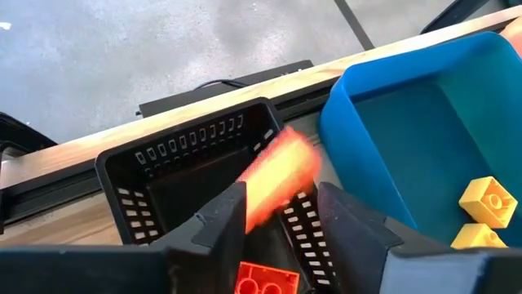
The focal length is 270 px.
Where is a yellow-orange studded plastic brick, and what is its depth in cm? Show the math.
Location: (488, 202)
Edge pixels: (474, 219), (503, 188)
Size in the image = √((503 - 474)² + (219 - 188)²) = 42 px
Real size ≈ 3.7 cm
Distance = focal length × real size / size in the image = 270 × 3.7 / 42 = 23.8 cm
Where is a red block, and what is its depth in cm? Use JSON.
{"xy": [262, 280], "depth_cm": 17.3}
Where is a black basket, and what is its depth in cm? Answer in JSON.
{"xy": [164, 172], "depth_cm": 19.5}
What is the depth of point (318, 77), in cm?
25.3
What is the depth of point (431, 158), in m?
0.26
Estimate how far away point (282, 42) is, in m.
1.31
